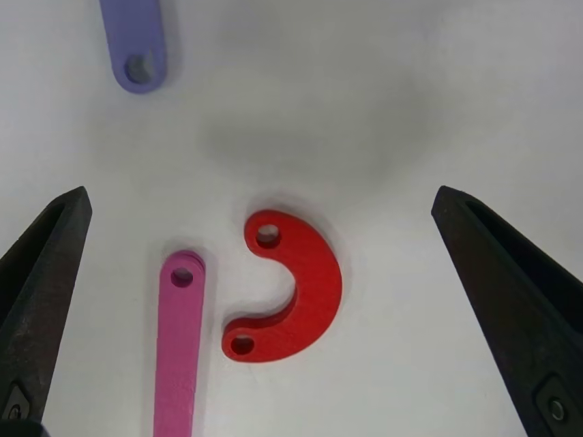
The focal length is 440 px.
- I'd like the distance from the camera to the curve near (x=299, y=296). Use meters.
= 0.181
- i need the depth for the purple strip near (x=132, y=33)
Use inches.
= 5.4
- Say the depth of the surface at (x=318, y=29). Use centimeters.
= 15.2
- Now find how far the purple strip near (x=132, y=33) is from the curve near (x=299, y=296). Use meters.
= 0.116
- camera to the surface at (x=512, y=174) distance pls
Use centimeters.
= 18.1
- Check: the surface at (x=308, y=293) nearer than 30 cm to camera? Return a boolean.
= True
